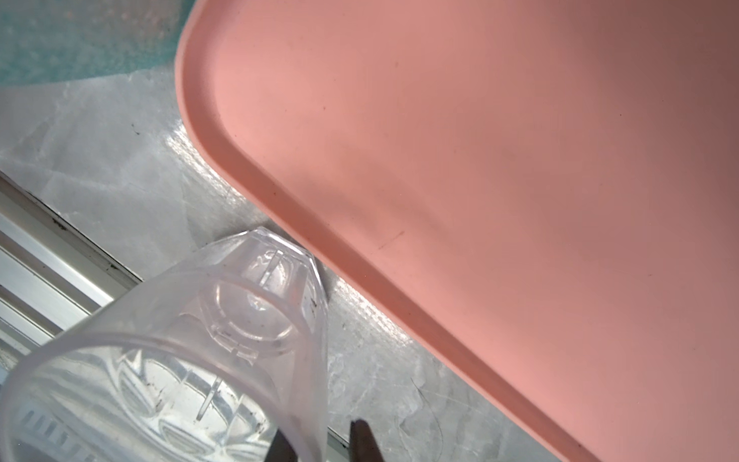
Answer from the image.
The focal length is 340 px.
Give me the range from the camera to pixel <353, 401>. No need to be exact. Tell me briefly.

18 cm from the camera.

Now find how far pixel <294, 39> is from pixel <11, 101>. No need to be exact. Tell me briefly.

Somewhere around 13 cm.

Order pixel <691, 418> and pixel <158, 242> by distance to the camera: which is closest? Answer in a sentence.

Pixel <158, 242> is nearer the lens.

